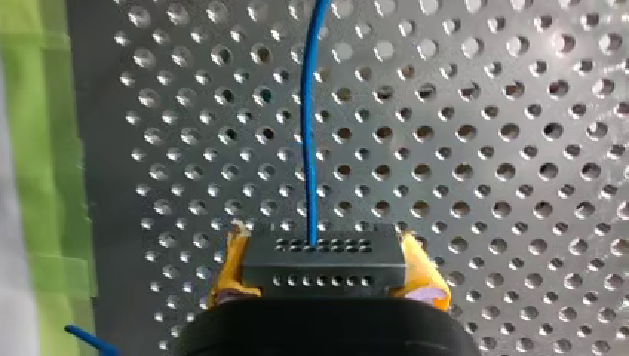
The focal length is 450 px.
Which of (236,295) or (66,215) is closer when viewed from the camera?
(236,295)

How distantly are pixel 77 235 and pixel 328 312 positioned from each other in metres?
0.228

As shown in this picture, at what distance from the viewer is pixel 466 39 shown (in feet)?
0.681

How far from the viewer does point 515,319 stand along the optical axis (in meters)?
0.246

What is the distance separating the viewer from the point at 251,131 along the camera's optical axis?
23.1cm

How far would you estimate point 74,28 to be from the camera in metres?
0.226

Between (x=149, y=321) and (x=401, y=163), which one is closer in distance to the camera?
(x=401, y=163)

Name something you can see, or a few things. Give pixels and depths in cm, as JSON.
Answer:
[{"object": "clamped connector", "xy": [324, 257], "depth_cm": 11.4}]

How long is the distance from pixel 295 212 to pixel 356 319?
164 mm

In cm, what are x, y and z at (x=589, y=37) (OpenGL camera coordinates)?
(12.3, 6.9, -20.2)

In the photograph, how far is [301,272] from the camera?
0.111 m

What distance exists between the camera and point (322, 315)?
3.14 inches

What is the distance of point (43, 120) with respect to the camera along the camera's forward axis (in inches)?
9.53

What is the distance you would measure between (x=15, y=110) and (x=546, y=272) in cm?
29.7

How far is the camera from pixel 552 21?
0.661 feet

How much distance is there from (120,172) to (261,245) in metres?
0.159

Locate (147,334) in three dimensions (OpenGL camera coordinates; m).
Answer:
(-0.104, -0.088, -0.275)

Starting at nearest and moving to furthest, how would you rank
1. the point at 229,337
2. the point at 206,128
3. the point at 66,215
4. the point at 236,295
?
the point at 229,337 → the point at 236,295 → the point at 206,128 → the point at 66,215
